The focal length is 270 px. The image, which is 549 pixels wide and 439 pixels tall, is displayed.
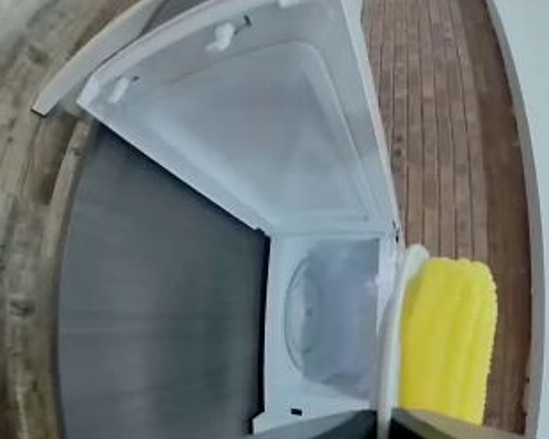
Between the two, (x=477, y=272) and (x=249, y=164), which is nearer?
(x=477, y=272)

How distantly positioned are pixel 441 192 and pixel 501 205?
220mm

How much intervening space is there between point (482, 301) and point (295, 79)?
0.189 m

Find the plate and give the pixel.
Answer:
[395,349]

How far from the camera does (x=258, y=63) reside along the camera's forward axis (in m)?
0.186

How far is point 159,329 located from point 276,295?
21.4 centimetres

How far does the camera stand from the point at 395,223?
371 mm

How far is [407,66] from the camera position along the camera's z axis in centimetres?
107.7

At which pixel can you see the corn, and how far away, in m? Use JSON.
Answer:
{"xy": [448, 340], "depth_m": 0.102}

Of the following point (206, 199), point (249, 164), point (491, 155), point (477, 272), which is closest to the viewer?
point (477, 272)

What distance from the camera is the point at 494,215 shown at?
27.45 inches

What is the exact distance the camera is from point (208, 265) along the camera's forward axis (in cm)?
40.3

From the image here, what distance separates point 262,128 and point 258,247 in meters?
0.289

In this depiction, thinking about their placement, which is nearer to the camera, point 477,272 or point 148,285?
point 477,272

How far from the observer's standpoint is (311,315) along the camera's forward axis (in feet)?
1.581

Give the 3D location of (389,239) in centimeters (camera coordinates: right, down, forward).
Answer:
(18.1, 2.7, 40.5)

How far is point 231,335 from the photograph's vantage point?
1.382 feet

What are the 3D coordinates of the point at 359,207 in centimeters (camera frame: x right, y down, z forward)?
(11.1, -1.9, 35.1)

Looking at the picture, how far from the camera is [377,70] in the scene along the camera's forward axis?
1.142 metres
